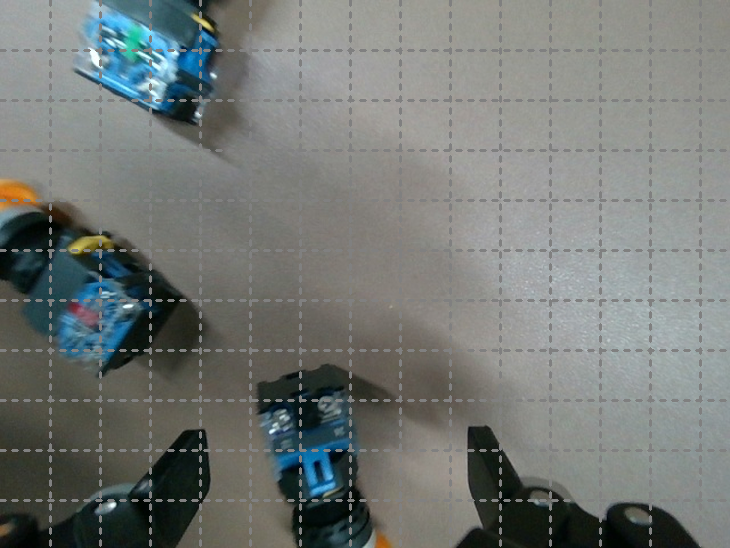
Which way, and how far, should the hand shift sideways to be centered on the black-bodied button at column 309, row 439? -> 0.008 m left, more or less.
